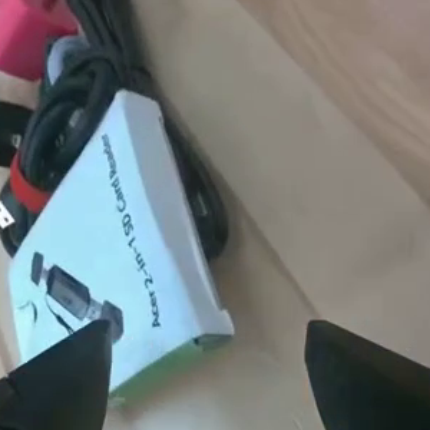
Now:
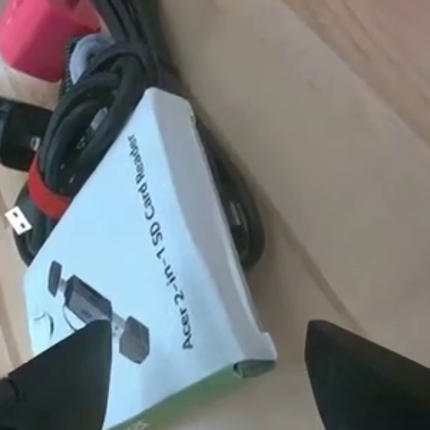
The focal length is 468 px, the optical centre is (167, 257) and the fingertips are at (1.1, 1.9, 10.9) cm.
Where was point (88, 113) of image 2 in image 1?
[65, 113]
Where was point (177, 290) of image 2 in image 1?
[146, 275]
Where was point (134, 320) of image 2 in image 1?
[109, 303]
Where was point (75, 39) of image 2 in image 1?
[52, 40]
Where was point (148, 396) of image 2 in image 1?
[122, 372]
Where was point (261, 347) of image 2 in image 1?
[220, 323]
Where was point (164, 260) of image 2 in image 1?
[134, 248]
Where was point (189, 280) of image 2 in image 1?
[157, 265]
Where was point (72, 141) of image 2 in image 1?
[51, 139]
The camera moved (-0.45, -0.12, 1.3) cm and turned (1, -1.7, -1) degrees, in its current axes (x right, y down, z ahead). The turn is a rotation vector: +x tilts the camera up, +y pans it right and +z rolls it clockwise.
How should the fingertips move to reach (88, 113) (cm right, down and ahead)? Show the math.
In image 1: (65, 113)
Lens distortion: small
With the camera's turn undone = (65, 113) rotated by (-1, 1.7, 1) degrees = (82, 121)
Parallax in y = 121 - 113 = 8 px, too small to triangulate
Depth: about 15.8 cm
Right of the camera = (x - centre x) * depth / focal length = (88 - 167) * 15.8 / 468 = -2.7 cm
Down from the camera = (y - centre y) * depth / focal length = (113 - 257) * 15.8 / 468 = -4.9 cm
From the fingertips = (right, down, depth) - fingertips = (-2.7, -4.9, 15.8) - (1.1, 1.9, 10.9) = (-3.8, -6.8, 4.9) cm
Would the fingertips close on that exact spot? no
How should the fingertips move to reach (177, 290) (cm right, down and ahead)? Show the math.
In image 1: (146, 275)
Lens distortion: small
With the camera's turn undone = (146, 275) rotated by (-1, 1.7, 1) degrees = (160, 283)
Parallax in x = 160 - 177 = -17 px
Pixels from centre = 160 - 167 = -7 px
Depth = (focal length * move right - pixels from centre * move ahead) / parallax = (468 * (-0.45) - (-7) * 1.3) / (-17) = (-210.6 - (-9.1)) / (-17) = -201.5 / (-17) = 11.9 cm
Right of the camera = (x - centre x) * depth / focal length = (177 - 167) * 11.9 / 468 = 0.3 cm
Down from the camera = (y - centre y) * depth / focal length = (290 - 257) * 11.9 / 468 = 0.8 cm
From the fingertips = (right, down, depth) - fingertips = (0.3, 0.8, 11.9) - (1.1, 1.9, 10.9) = (-0.8, -1.1, 1.0) cm
Would the fingertips close on that exact spot? maybe
